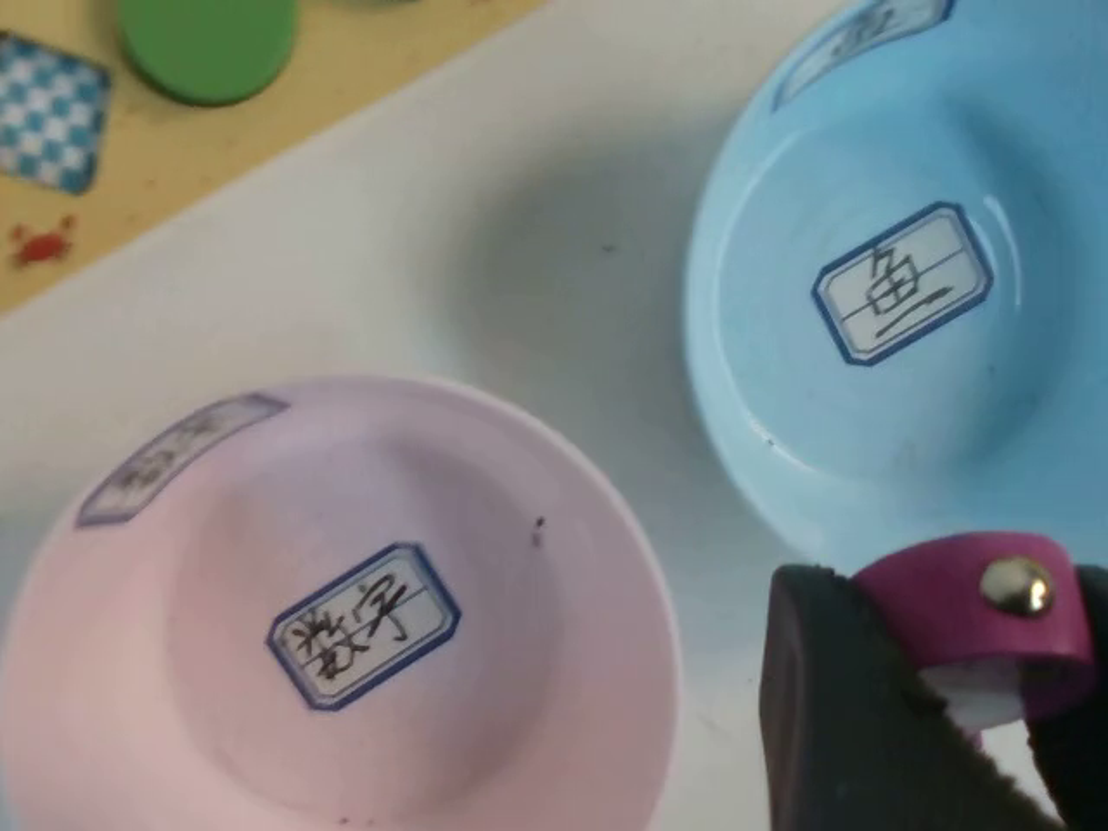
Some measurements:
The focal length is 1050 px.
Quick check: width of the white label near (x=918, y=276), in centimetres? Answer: 2.4 centimetres
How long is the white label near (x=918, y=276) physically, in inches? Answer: 1.4 inches
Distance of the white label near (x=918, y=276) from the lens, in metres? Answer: 0.233 metres
